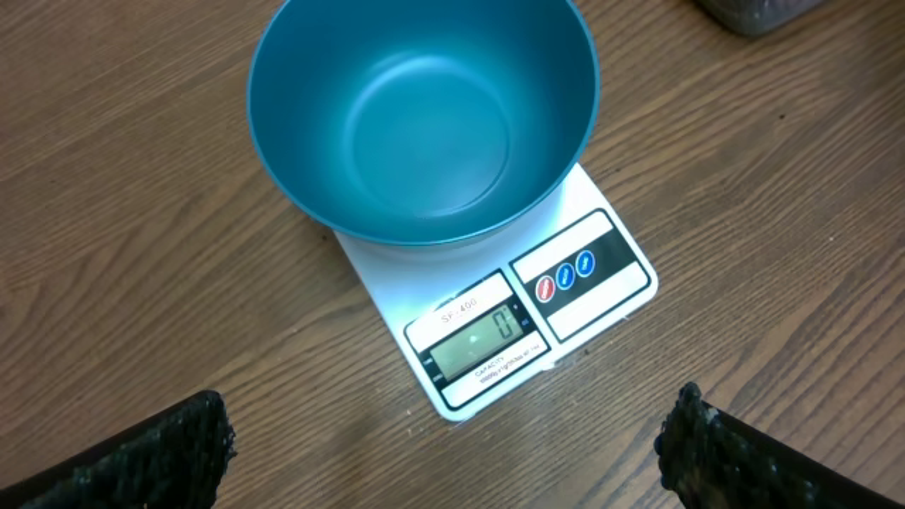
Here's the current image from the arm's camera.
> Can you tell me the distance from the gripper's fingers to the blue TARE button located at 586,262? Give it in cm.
~19.7 cm.
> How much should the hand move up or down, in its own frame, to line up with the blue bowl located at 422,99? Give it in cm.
3.4 cm up.
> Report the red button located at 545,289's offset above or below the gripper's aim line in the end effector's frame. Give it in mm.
64 mm down.
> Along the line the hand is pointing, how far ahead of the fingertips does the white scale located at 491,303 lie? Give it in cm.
~15.8 cm.
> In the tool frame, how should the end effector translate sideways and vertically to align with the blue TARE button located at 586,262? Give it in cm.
7.9 cm right, 5.2 cm down.
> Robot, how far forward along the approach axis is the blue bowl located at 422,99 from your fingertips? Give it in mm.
~227 mm.
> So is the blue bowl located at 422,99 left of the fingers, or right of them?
Left.
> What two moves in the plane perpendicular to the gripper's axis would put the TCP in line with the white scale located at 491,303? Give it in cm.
2.2 cm right, 7.1 cm down.
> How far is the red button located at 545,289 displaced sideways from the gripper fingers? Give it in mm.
53 mm right.
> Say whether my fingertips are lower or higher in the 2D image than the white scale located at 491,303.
Lower.
